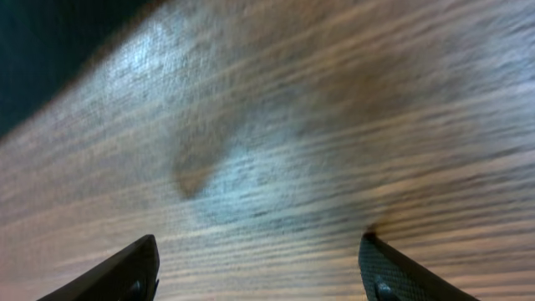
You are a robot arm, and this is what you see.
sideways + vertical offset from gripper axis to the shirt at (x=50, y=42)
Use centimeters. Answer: 5.8 cm left, then 6.7 cm up
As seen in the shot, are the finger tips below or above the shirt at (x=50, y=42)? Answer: below
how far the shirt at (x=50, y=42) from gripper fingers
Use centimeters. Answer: 8.9 cm
